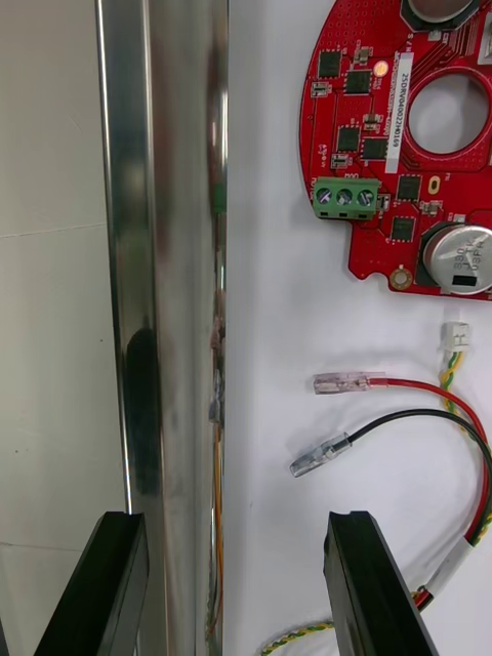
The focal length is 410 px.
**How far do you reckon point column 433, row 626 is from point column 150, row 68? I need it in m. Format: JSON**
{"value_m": 0.21}

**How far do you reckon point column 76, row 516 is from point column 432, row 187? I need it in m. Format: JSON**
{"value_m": 0.17}

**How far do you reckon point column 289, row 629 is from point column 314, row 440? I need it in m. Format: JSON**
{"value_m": 0.09}

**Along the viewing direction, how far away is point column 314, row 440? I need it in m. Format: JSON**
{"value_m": 0.14}

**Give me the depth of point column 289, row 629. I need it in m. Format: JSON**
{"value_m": 0.16}

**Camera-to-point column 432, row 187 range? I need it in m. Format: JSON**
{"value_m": 0.10}

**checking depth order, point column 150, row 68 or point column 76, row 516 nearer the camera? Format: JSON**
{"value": "point column 150, row 68"}

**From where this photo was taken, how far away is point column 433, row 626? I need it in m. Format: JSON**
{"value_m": 0.15}

